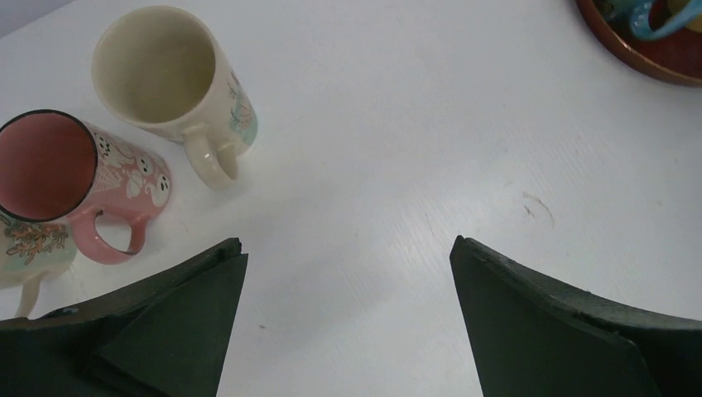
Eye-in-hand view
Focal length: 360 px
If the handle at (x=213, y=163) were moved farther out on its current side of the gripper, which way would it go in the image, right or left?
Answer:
Left
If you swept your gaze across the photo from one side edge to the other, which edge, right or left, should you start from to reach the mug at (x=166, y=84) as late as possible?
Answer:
Right
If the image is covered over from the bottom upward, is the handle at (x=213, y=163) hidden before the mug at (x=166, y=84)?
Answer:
Yes
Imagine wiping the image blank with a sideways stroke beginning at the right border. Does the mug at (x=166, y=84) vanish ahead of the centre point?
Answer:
No
